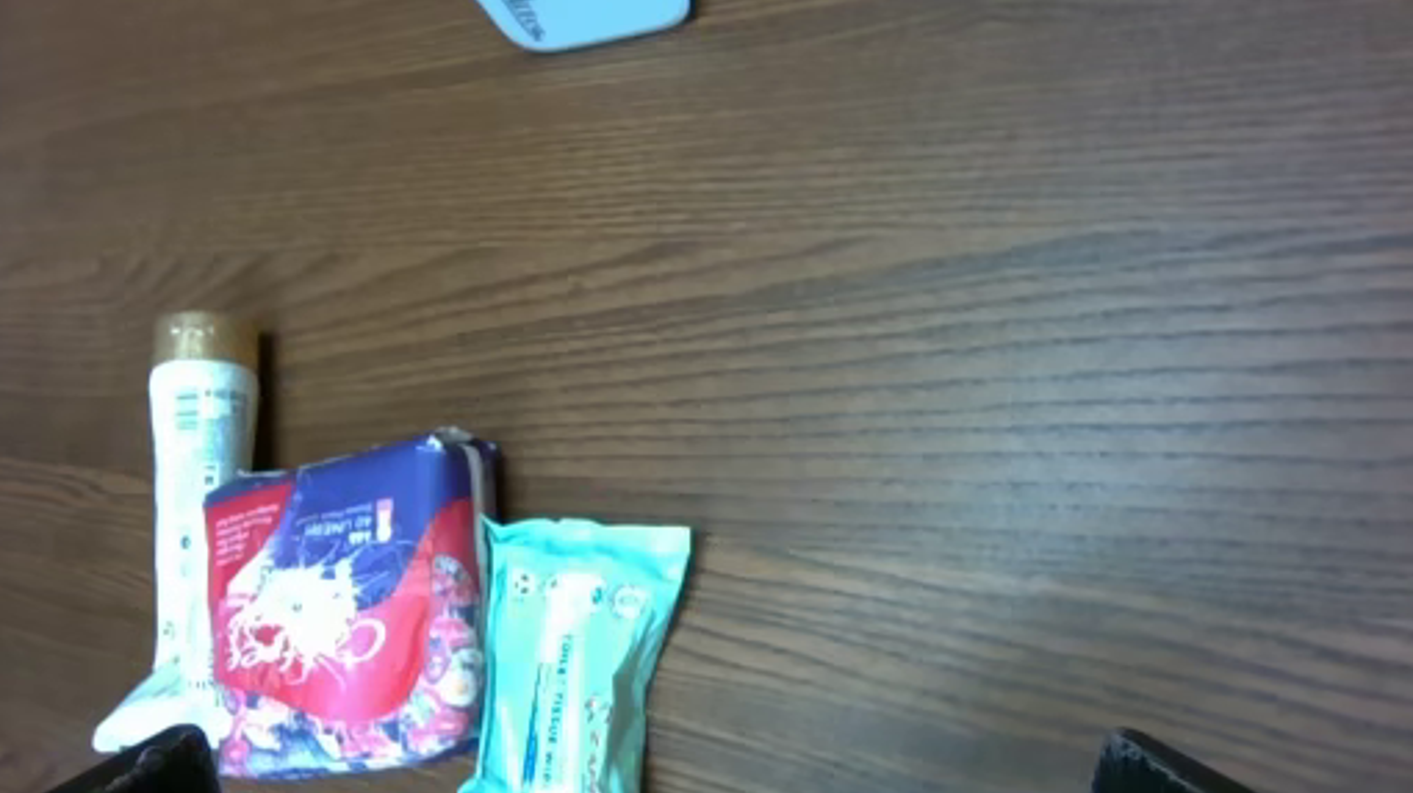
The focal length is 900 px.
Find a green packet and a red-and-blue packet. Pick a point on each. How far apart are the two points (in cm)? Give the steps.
Green packet: pixel (585, 578), depth ≈ 34.2 cm
Red-and-blue packet: pixel (344, 536), depth ≈ 34.7 cm
Difference across the image ≈ 9.5 cm
Depth difference = 34.7 - 34.2 = 0.5 cm
Total distance = √(difference across the image² + depth difference²) = √(9.5² + 0.5²) = 9.5 cm
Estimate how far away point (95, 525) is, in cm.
49.8
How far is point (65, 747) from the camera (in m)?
0.487
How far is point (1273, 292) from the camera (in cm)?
28.3
